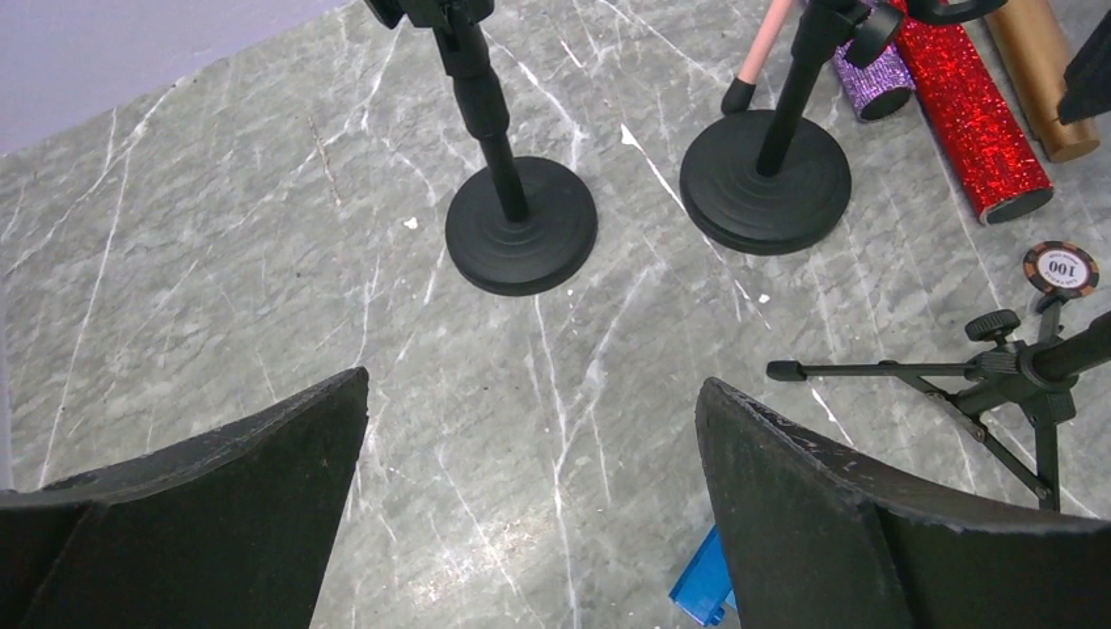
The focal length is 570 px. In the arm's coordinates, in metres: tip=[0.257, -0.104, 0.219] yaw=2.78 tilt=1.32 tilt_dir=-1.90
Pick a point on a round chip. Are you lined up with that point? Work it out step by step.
Round chip: pixel (1059, 265)
Spot straight below the gripper: (586, 494)
Error right in the picture ≈ 0.299 m
Error up in the picture ≈ 0.136 m
Picture right, in the arm's axes = (cos(yaw), sin(yaw)) = (cos(2.78), sin(2.78)) = (-0.935, 0.354)
Picture up, in the arm's axes = (-sin(yaw), cos(yaw)) = (-0.354, -0.935)
Move = error right · picture right + error up · picture up = 0.299 · (-0.935, 0.354) + 0.136 · (-0.354, -0.935) = (-0.328, -0.021) m
New position = tip + move = (0.257, -0.104) + (-0.328, -0.021) = (-0.071, -0.125) m
Distance to move = √((-0.328)² + (-0.021)²) = 0.329 m
Lined up (within 0.02 m)? 0.329 ≥ 0.02, so no
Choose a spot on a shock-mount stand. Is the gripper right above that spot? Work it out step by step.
Shock-mount stand: pixel (522, 215)
Spot straight below the gripper: (586, 494)
Error right in the picture ≈ -0.041 m
Error up in the picture ≈ 0.182 m
Picture right, in the arm's axes = (cos(yaw), sin(yaw)) = (cos(2.78), sin(2.78)) = (-0.935, 0.354)
Picture up, in the arm's axes = (-sin(yaw), cos(yaw)) = (-0.354, -0.935)
Move = error right · picture right + error up · picture up = -0.041 · (-0.935, 0.354) + 0.182 · (-0.354, -0.935) = (-0.026, -0.185) m
New position = tip + move = (0.257, -0.104) + (-0.026, -0.185) = (0.231, -0.289) m
Distance to move = √((-0.026)² + (-0.185)²) = 0.187 m
Lined up (within 0.02 m)? 0.187 ≥ 0.02, so no
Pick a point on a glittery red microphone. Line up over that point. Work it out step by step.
Glittery red microphone: pixel (1005, 180)
Spot straight below the gripper: (586, 494)
Error right in the picture ≈ 0.263 m
Error up in the picture ≈ 0.179 m
Picture right, in the arm's axes = (cos(yaw), sin(yaw)) = (cos(2.78), sin(2.78)) = (-0.935, 0.354)
Picture up, in the arm's axes = (-sin(yaw), cos(yaw)) = (-0.354, -0.935)
Move = error right · picture right + error up · picture up = 0.263 · (-0.935, 0.354) + 0.179 · (-0.354, -0.935) = (-0.309, -0.074) m
New position = tip + move = (0.257, -0.104) + (-0.309, -0.074) = (-0.052, -0.178) m
Distance to move = √((-0.309)² + (-0.074)²) = 0.318 m
Already lined up (within 0.02 m)? 0.318 ≥ 0.02, so no
